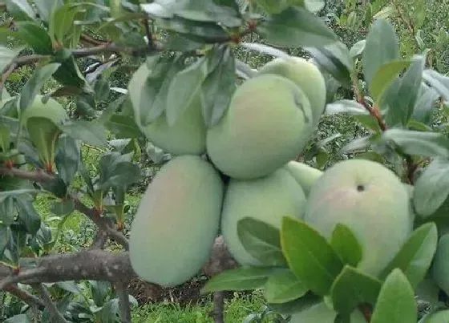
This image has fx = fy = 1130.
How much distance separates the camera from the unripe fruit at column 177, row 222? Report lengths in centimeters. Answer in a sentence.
Its depth is about 64.9 centimeters.
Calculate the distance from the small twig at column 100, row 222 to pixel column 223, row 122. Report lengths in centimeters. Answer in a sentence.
I'd say 23.9 centimeters.
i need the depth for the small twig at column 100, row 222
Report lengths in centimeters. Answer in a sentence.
The depth is 85.1 centimeters.
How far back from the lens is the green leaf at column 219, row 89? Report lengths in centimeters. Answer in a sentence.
That's 64.4 centimeters.
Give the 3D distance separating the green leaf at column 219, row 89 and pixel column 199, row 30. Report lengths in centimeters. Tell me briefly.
Straight line: 3.7 centimeters.
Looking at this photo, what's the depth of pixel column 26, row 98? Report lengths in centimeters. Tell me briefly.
70.9 centimeters, roughly.
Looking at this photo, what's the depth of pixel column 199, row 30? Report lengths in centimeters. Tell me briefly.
Roughly 65.1 centimeters from the viewpoint.
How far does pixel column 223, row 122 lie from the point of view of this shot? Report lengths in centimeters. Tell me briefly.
Around 64.2 centimeters.
